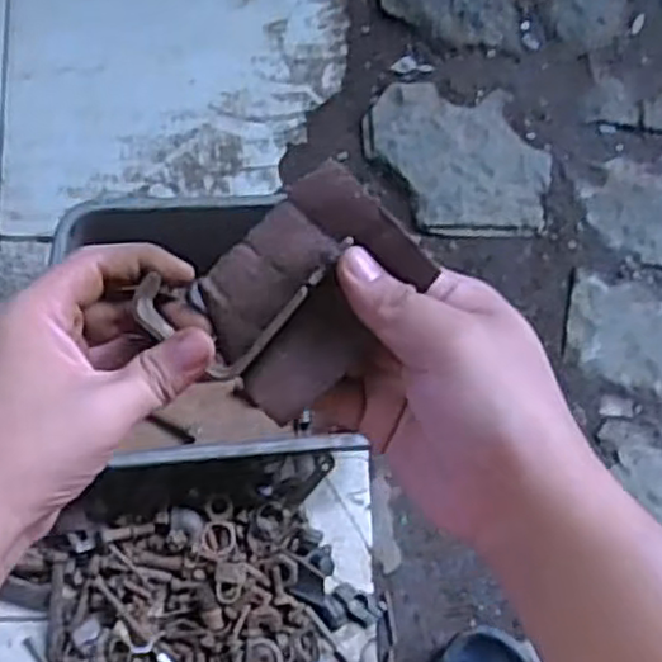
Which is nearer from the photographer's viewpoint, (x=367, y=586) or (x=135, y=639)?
(x=135, y=639)

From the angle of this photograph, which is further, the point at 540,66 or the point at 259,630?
the point at 540,66

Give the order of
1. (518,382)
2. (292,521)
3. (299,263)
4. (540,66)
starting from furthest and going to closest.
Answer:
(540,66)
(292,521)
(299,263)
(518,382)

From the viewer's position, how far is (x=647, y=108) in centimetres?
110.0

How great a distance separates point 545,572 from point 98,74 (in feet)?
2.686

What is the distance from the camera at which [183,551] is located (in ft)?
2.743

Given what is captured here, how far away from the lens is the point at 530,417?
1.140 feet

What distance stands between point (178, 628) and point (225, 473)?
0.162 meters

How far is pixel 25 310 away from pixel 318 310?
130 mm

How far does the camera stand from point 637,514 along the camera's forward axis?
1.173 ft

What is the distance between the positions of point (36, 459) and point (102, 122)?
715 mm

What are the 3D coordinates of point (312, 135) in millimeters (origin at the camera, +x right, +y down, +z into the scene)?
(-24, -215, 1024)

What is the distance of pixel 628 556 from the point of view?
34.5 centimetres

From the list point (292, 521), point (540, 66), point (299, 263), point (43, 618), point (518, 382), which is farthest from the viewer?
point (540, 66)

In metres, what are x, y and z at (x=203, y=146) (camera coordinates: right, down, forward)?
(-0.144, -0.202, 1.000)

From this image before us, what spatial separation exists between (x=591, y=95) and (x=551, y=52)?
0.069m

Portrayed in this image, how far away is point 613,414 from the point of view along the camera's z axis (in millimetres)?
1003

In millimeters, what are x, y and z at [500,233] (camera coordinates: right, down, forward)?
(185, -103, 1029)

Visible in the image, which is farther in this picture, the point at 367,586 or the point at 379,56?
the point at 379,56

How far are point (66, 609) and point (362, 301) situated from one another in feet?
1.872

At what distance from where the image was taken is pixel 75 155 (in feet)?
3.169

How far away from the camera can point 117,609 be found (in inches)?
31.60

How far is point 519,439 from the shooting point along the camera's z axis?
0.346 metres
